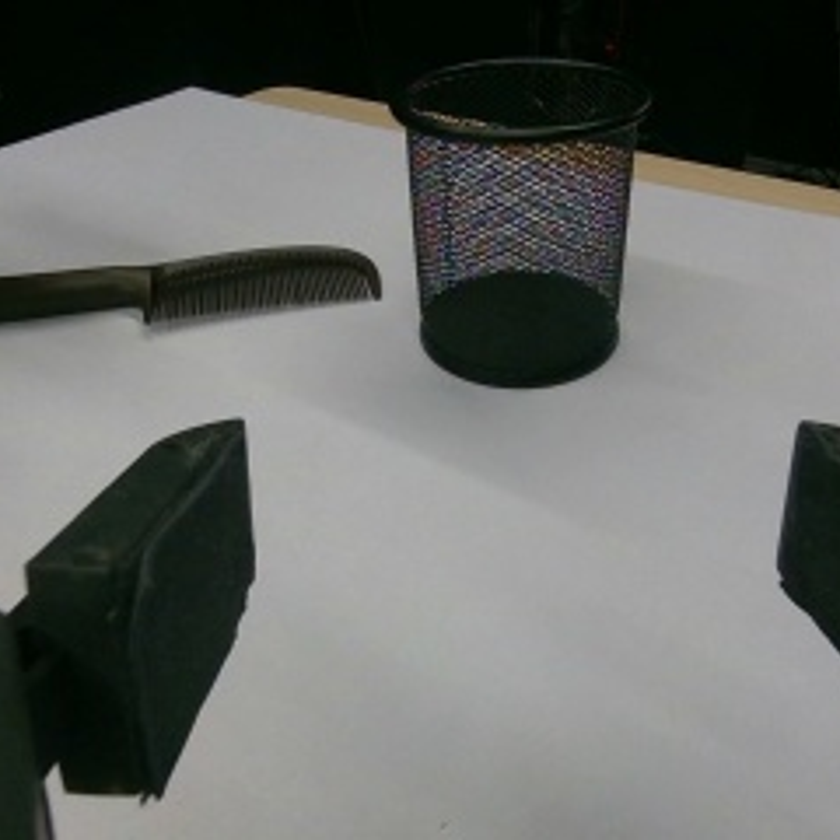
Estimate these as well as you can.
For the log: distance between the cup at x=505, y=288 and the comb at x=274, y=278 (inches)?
~5.3 in
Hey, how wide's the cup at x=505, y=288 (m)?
The cup at x=505, y=288: about 0.075 m.
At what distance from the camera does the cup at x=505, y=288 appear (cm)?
27.0 cm.
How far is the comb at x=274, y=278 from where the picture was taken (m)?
Approximately 0.355 m.
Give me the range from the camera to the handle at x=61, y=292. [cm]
Maybe 34.6 cm.
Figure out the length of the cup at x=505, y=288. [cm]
around 12.6 cm
